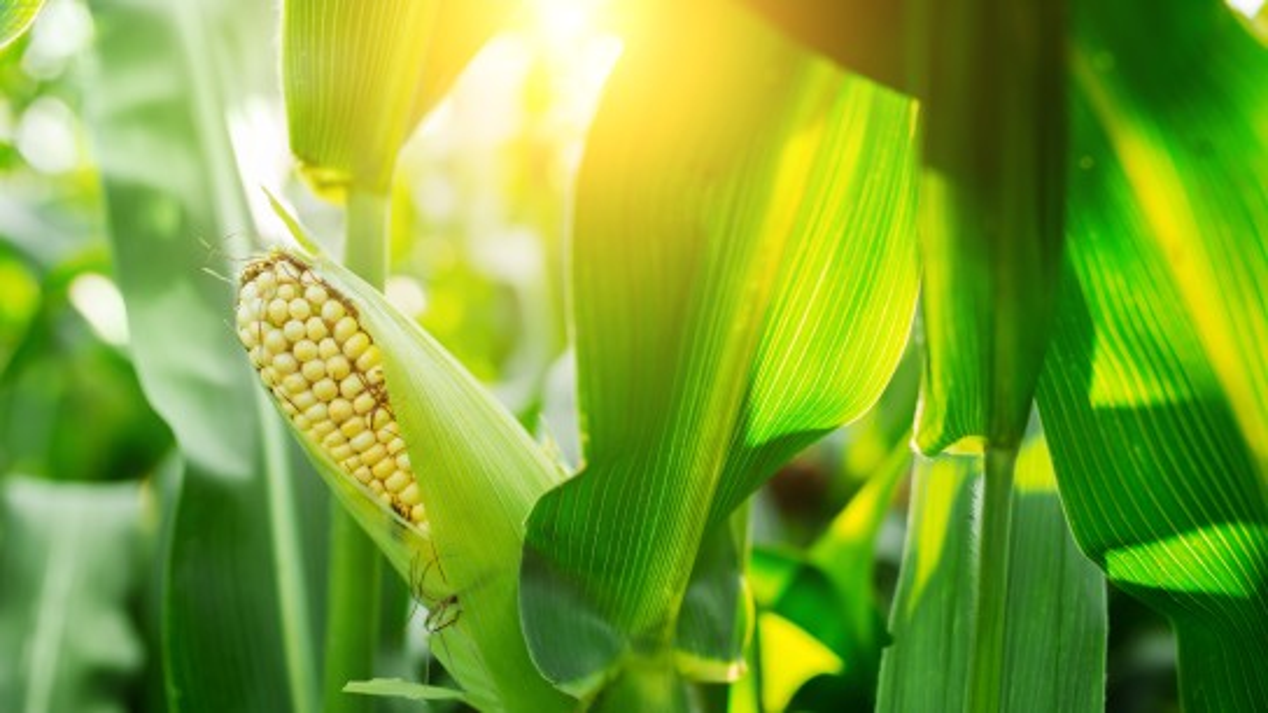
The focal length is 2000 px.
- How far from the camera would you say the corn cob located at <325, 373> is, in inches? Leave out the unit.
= 29.2
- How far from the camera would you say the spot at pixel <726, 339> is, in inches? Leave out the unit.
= 26.2
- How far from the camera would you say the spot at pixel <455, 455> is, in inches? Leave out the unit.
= 28.2
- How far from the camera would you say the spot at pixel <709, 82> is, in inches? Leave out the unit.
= 24.4
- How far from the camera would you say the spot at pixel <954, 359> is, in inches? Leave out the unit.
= 25.5
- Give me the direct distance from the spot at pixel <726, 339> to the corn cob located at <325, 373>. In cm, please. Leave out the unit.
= 16.4
